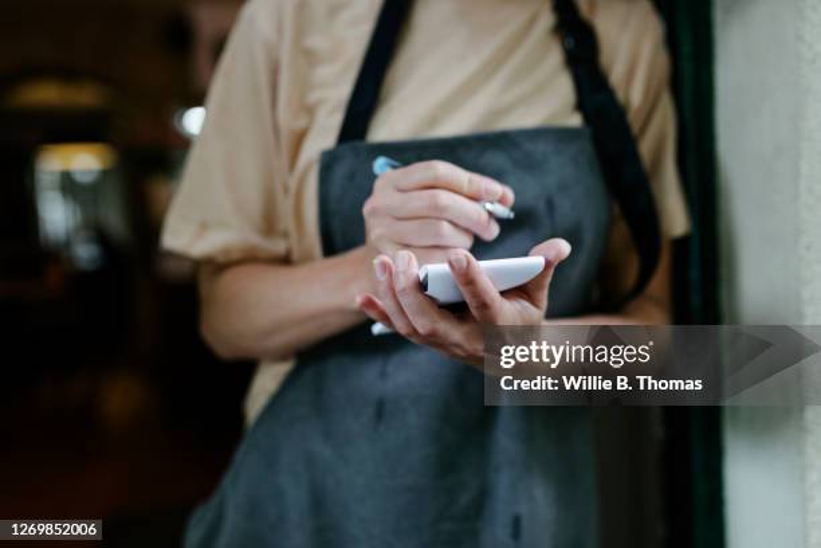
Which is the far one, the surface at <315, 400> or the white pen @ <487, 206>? The surface at <315, 400>
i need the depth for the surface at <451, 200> About 80.2 centimetres
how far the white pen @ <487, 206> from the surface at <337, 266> About 18.3 centimetres
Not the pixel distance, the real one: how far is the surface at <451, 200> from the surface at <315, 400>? About 30.7 centimetres
